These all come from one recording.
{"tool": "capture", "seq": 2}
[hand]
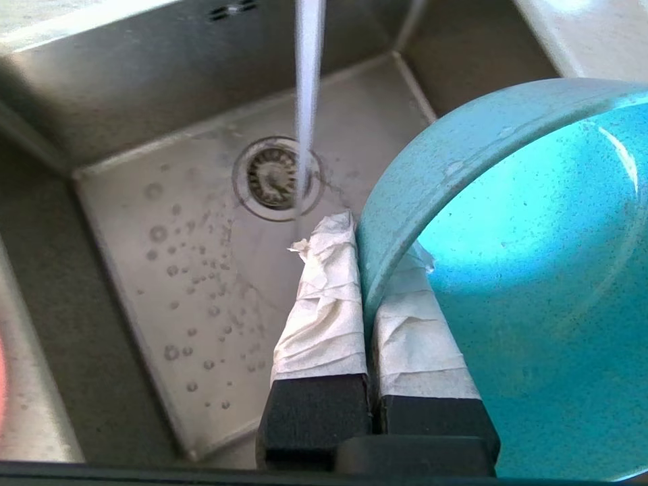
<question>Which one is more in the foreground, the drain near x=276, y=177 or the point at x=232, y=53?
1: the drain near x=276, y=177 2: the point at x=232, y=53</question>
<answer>2</answer>
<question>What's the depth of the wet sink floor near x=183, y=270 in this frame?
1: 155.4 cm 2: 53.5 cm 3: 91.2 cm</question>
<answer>2</answer>
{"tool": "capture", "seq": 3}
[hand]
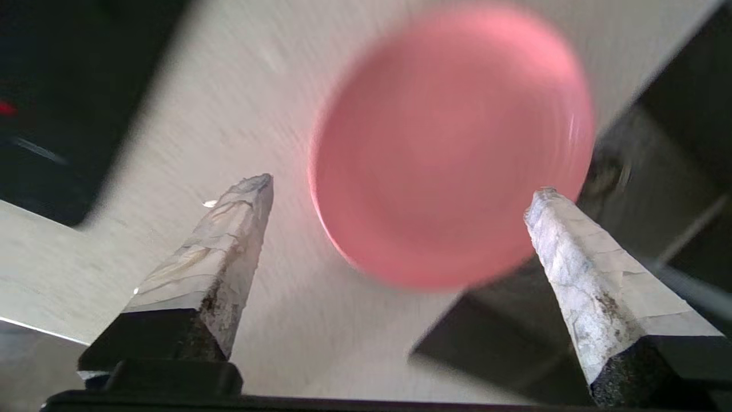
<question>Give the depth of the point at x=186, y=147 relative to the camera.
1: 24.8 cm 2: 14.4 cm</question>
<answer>1</answer>
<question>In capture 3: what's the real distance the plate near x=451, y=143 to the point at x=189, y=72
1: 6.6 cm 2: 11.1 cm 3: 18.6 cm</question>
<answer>3</answer>
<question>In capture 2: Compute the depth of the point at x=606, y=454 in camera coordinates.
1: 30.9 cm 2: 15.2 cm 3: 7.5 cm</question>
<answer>2</answer>
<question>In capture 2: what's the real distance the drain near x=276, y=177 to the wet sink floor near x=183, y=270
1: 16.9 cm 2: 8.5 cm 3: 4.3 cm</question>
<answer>1</answer>
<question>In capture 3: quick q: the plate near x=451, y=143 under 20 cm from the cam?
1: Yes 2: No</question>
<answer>2</answer>
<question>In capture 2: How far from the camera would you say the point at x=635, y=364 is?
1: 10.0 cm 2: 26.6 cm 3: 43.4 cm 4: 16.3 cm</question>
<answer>4</answer>
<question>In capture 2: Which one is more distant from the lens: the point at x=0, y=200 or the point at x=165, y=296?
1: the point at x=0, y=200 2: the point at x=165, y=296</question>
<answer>2</answer>
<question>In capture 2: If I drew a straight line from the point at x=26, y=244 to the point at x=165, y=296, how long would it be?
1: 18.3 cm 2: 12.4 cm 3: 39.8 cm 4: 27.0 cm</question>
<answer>1</answer>
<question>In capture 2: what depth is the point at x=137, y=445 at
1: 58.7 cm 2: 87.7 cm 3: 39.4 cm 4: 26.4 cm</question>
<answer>3</answer>
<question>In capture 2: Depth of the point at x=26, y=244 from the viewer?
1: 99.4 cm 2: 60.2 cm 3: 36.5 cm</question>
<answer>3</answer>
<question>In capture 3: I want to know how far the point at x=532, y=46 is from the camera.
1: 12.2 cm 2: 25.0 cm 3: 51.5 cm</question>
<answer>2</answer>
